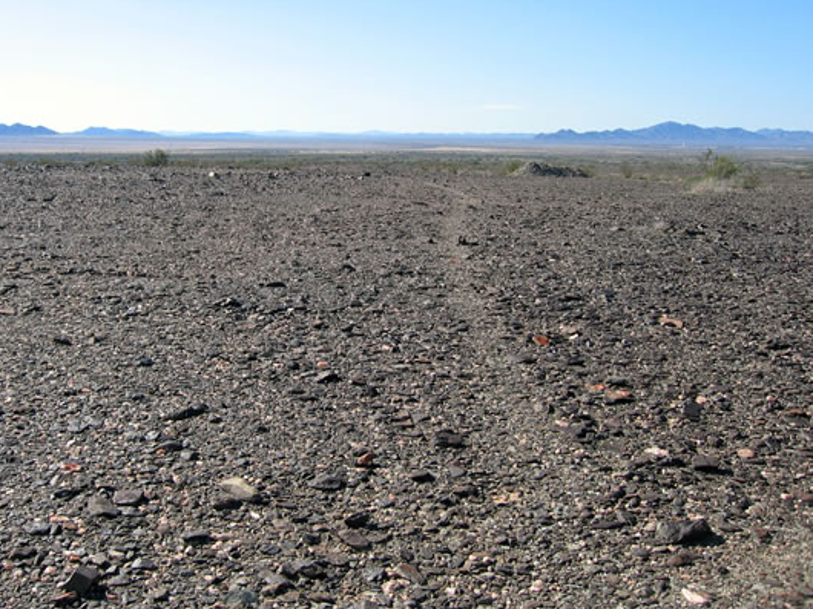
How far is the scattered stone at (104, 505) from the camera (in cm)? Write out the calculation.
Opposite edges: (86, 507), (117, 507)
Physical size ≈ 15.3 cm
Size in the image = 117 - 86 = 31 px
Focal length ≈ 800 px
Depth = focal length * physical size / size in the image = 800 * 15.3 / 31 = 394.8 cm
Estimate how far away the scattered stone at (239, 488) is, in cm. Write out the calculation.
Opposite edges: (222, 480), (255, 498)
Physical size ≈ 20.2 cm
Size in the image = sqrt((255 - 222)^2 + (498 - 480)^2) = 38 px
Depth = focal length * physical size / size in the image = 800 * 20.2 / 38 = 425.3 cm
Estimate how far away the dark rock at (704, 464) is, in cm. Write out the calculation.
Opposite edges: (691, 462), (720, 466)
Physical size ≈ 16.9 cm
Size in the image = sqrt((720 - 691)^2 + (466 - 462)^2) = 29 px
Depth = focal length * physical size / size in the image = 800 * 16.9 / 29 = 466.2 cm
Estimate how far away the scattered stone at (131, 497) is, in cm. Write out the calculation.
Opposite edges: (112, 498), (146, 498)
Physical size ≈ 17.4 cm
Size in the image = 146 - 112 = 34 px
Depth = focal length * physical size / size in the image = 800 * 17.4 / 34 = 409.4 cm
